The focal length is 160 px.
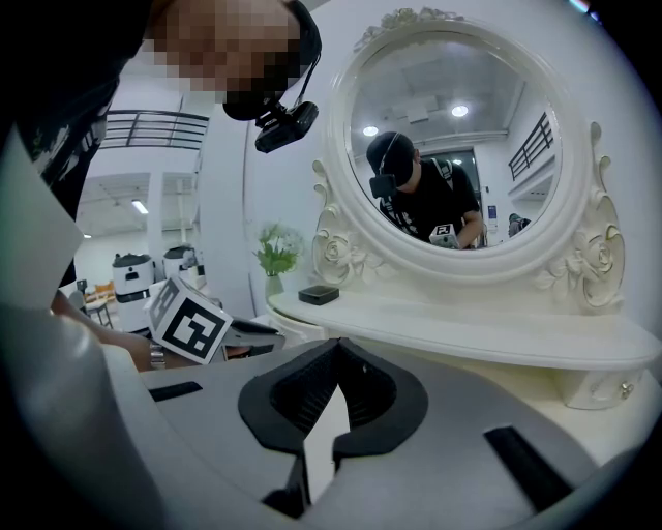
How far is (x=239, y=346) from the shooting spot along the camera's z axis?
17.3 centimetres

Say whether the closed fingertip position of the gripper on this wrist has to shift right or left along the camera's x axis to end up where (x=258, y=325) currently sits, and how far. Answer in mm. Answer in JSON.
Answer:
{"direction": "left", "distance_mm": 133}

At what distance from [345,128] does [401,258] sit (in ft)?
1.07

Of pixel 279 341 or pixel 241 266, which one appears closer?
pixel 279 341

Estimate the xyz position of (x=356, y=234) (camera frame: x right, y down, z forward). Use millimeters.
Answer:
(40, -57, 305)

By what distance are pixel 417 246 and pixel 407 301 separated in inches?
4.03

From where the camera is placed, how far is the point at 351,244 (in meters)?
0.32

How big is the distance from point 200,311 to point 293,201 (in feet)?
1.36

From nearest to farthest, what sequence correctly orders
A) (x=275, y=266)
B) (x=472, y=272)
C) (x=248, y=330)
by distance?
(x=472, y=272), (x=248, y=330), (x=275, y=266)

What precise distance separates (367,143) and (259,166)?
57.5 cm

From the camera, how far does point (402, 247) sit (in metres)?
0.24

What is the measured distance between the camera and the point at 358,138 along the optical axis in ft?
0.98

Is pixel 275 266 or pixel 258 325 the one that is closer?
pixel 258 325

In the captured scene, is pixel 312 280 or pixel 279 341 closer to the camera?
pixel 279 341

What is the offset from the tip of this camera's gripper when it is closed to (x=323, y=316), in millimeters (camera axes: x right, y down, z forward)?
(-14, 32, 136)

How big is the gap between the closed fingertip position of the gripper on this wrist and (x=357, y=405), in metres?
0.05

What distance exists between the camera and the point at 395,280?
27.5cm

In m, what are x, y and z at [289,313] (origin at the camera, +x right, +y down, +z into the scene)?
(-0.086, 0.092, 0.271)

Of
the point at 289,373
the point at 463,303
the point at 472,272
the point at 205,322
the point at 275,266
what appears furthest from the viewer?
the point at 275,266

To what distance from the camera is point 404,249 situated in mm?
243

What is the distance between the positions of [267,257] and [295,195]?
21.9cm

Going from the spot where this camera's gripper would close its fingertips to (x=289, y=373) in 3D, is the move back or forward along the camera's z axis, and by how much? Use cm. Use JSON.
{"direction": "back", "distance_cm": 4.2}

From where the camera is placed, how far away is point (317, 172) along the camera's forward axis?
33.8 cm

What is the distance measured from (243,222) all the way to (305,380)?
3.011 ft

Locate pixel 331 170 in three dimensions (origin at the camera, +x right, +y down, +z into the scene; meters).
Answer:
(-0.010, -0.200, 0.307)

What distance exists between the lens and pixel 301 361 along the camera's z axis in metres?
0.07

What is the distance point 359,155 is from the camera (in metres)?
0.30
